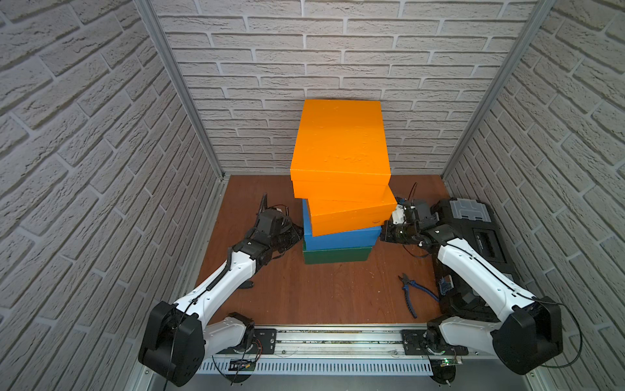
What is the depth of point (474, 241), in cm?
79.4
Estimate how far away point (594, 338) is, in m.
0.58
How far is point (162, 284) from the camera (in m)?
0.83
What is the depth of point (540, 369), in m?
0.73
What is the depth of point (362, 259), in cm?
93.3
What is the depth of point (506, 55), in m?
0.82
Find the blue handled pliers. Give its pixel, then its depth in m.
(407, 282), 0.872 m
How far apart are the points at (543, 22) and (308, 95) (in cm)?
77.9
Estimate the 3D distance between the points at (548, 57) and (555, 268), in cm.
62.3
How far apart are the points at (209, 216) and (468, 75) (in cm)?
123.2
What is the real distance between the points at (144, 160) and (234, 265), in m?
0.48
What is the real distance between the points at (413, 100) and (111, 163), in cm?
103.4
